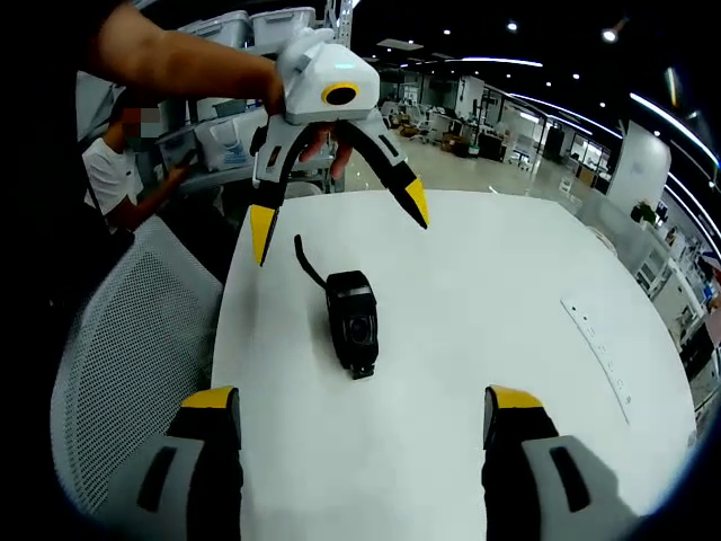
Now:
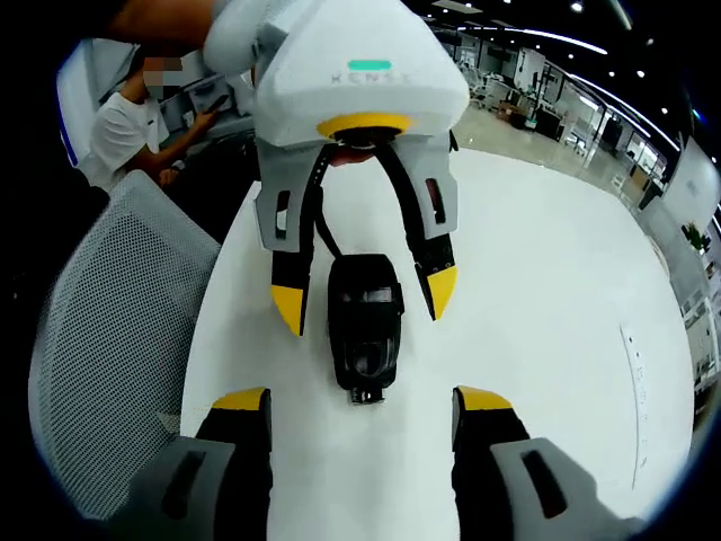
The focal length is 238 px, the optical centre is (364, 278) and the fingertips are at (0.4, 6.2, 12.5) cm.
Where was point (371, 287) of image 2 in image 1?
[354, 287]
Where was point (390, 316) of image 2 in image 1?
[369, 302]
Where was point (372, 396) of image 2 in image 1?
[365, 370]
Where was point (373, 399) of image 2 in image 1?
[366, 373]
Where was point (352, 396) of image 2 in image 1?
[350, 374]
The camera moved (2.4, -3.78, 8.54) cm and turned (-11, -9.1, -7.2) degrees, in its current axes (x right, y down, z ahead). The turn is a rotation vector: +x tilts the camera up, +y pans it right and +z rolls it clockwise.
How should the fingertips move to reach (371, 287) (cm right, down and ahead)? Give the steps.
In image 1: (354, 287)
Lens distortion: small
With the camera's turn undone = (354, 287) rotated by (11, 9.1, 7.2) degrees = (394, 242)
Disparity in y = 242 - 287 = -45 px
Pixels from centre = 242 - 278 = -36 px
Depth = (focal length · move down - pixels from centre · move ahead) / disparity = (238 · (-3.78) - (-36) · 8.54) / (-45) = (-899.64 - (-307.44)) / (-45) = -592.2 / (-45) = 13.2 cm
Right of the camera = (x - centre x) · depth / focal length = (371 - 364) · 13.2 / 238 = 0.4 cm
Down from the camera = (y - centre y) · depth / focal length = (287 - 278) · 13.2 / 238 = 0.5 cm
Offset = (right, down, depth) - fingertips = (0.4, 0.5, 13.2) - (0.4, 6.2, 12.5) = (0.0, -5.7, 0.7) cm
Is that point where the fingertips would close? no
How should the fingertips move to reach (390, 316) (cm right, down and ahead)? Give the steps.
In image 1: (369, 302)
Lens distortion: small
With the camera's turn undone = (369, 302) rotated by (11, 9.1, 7.2) degrees = (407, 259)
Disparity in y = 259 - 316 = -57 px
Pixels from centre = 259 - 278 = -19 px
Depth = (focal length · move down - pixels from centre · move ahead) / disparity = (238 · (-3.78) - (-19) · 8.54) / (-57) = (-899.64 - (-162.26)) / (-57) = -737.38 / (-57) = 12.9 cm
Right of the camera = (x - centre x) · depth / focal length = (390 - 364) · 12.9 / 238 = 1.4 cm
Down from the camera = (y - centre y) · depth / focal length = (316 - 278) · 12.9 / 238 = 2.1 cm
Offset = (right, down, depth) - fingertips = (1.4, 2.1, 12.9) - (0.4, 6.2, 12.5) = (1.0, -4.1, 0.4) cm
Is that point where the fingertips would close? no
